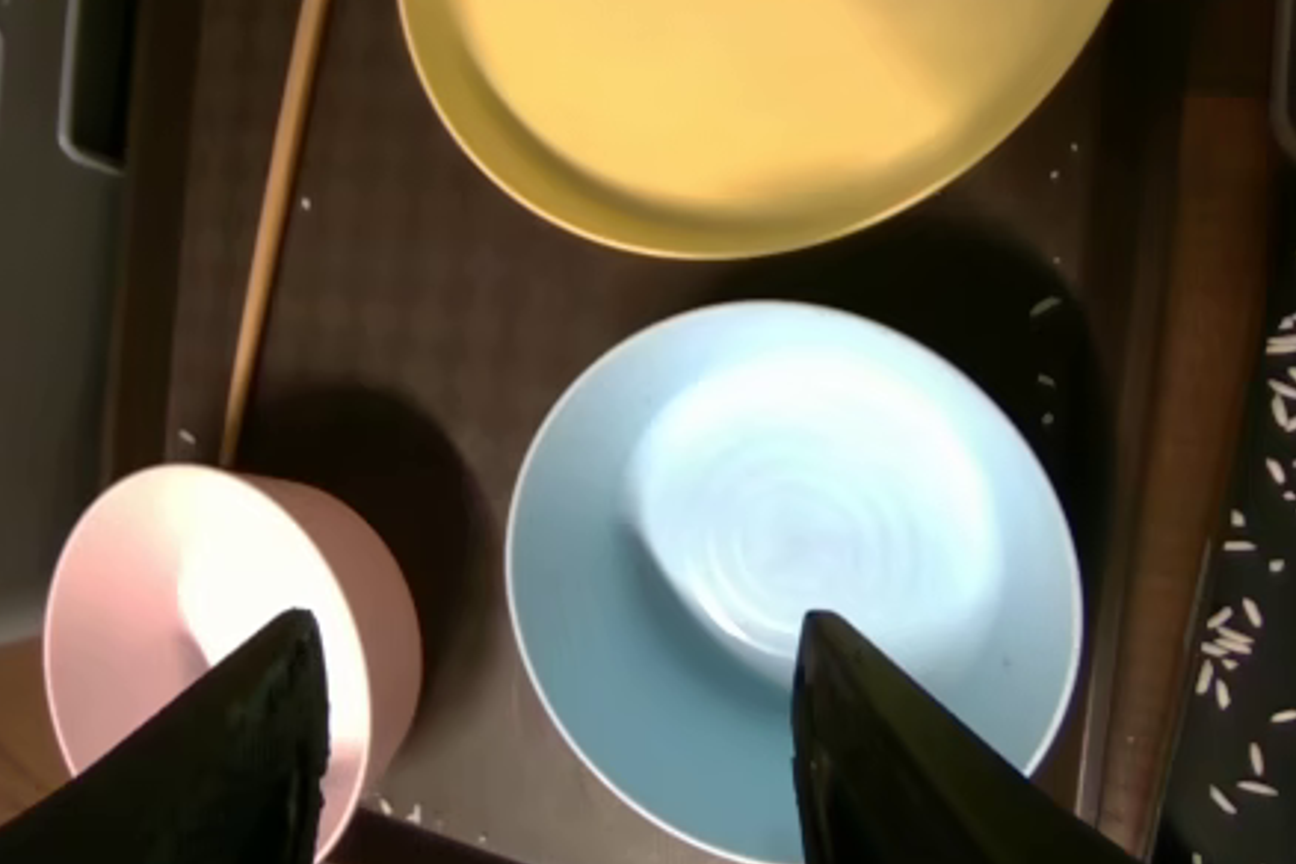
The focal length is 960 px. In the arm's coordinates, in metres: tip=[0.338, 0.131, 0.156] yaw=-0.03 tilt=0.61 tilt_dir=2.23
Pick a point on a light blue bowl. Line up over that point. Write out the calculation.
Light blue bowl: pixel (797, 566)
Spot straight below the gripper: (806, 498)
Gap right in the picture ≈ -0.002 m
Gap up in the picture ≈ -0.017 m
Picture right, in the arm's axes = (cos(yaw), sin(yaw)) = (cos(-0.03), sin(-0.03)) = (1.000, -0.030)
Picture up, in the arm's axes = (-sin(yaw), cos(yaw)) = (0.030, 1.000)
Move = gap right × picture right + gap up × picture up = -0.002 × (1.000, -0.030) + (-0.017) × (0.030, 1.000) = (-0.003, -0.017) m
New position = tip + move = (0.338, 0.131) + (-0.003, -0.017) = (0.335, 0.114) m
Length of the move = √((-0.003)² + (-0.017)²) = 0.017 m
Lined up to begin with (within 0.02 m)? 0.017 < 0.02, so yes
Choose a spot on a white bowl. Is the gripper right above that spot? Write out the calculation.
White bowl: pixel (217, 613)
Spot straight below the gripper: (806, 498)
Gap right in the picture ≈ -0.189 m
Gap up in the picture ≈ -0.050 m
Picture right, in the arm's axes = (cos(yaw), sin(yaw)) = (cos(-0.03), sin(-0.03)) = (1.000, -0.030)
Picture up, in the arm's axes = (-sin(yaw), cos(yaw)) = (0.030, 1.000)
Move = gap right × picture right + gap up × picture up = -0.189 × (1.000, -0.030) + (-0.050) × (0.030, 1.000) = (-0.191, -0.044) m
New position = tip + move = (0.338, 0.131) + (-0.191, -0.044) = (0.147, 0.087) m
Length of the move = √((-0.191)² + (-0.044)²) = 0.196 m
Lined up (within 0.02 m)? 0.196 ≥ 0.02, so no
